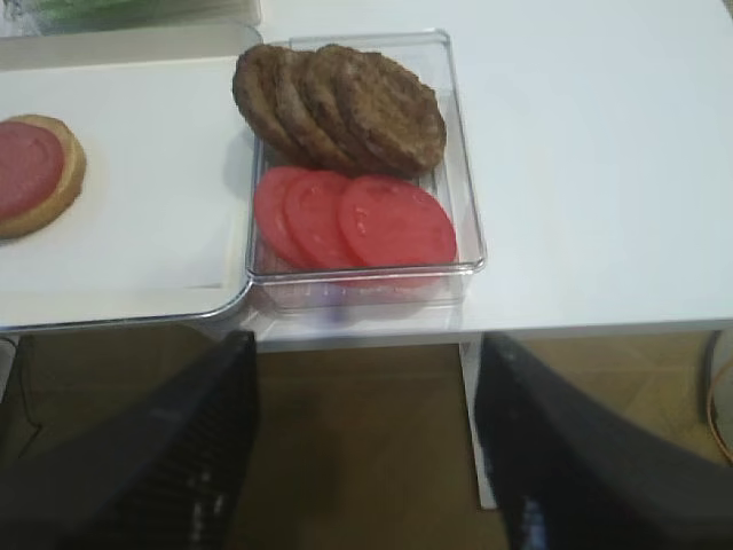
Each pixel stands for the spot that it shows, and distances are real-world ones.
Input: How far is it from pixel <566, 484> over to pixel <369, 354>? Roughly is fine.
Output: That's roughly 109 centimeters.
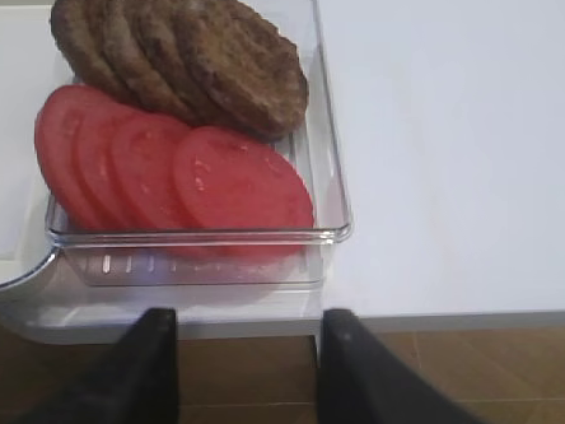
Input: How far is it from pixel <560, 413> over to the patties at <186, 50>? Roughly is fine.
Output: That's roughly 102 centimeters.
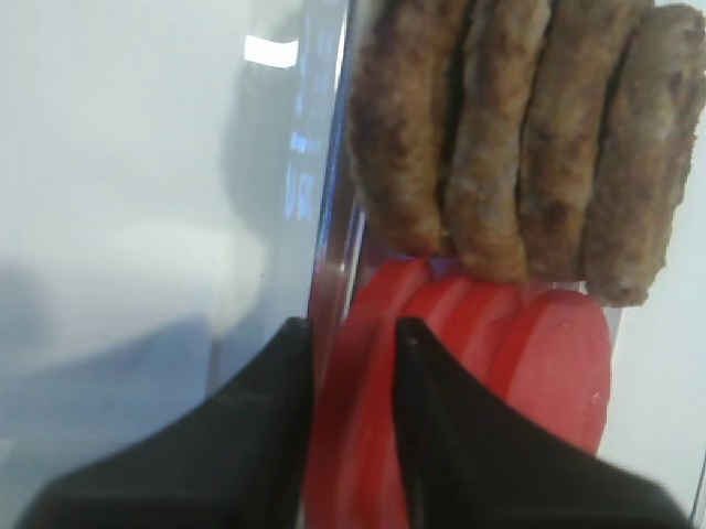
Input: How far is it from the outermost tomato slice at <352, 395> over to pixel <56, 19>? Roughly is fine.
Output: That's roughly 13 centimeters.
